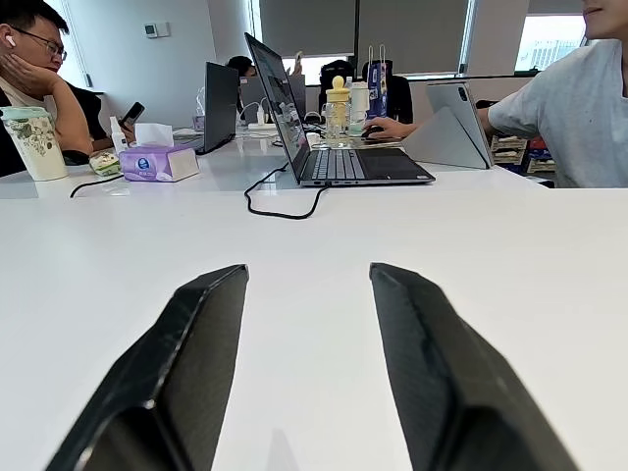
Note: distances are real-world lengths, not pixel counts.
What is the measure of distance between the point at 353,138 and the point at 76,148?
847 millimetres

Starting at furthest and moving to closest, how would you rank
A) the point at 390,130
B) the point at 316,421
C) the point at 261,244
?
the point at 390,130, the point at 261,244, the point at 316,421

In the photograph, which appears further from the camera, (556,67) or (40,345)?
(556,67)

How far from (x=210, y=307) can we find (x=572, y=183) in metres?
0.964

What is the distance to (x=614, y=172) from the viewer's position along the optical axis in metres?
0.651

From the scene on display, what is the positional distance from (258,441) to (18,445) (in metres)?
0.130

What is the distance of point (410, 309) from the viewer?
0.068 m

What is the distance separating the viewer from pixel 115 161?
689 millimetres

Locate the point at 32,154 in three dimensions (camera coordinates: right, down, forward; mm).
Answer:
(-601, -212, 633)

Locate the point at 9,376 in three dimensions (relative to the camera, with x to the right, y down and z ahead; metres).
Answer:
(-0.204, 0.083, 0.196)

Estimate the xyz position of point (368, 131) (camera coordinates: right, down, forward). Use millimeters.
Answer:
(187, -407, 1001)

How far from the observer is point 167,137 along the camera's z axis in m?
0.621

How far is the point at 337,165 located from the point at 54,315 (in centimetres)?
55.2

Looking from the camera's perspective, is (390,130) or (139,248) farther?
(390,130)

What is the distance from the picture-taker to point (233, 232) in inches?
15.31

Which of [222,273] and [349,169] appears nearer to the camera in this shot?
[222,273]

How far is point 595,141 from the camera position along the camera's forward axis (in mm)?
670

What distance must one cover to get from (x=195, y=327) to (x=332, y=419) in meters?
0.132

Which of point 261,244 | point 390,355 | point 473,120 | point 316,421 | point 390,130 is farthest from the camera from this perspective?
point 390,130

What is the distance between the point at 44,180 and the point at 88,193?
0.207 meters

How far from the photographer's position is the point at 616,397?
0.558 ft

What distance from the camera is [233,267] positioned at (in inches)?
3.67

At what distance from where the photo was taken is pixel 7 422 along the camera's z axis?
0.166 meters
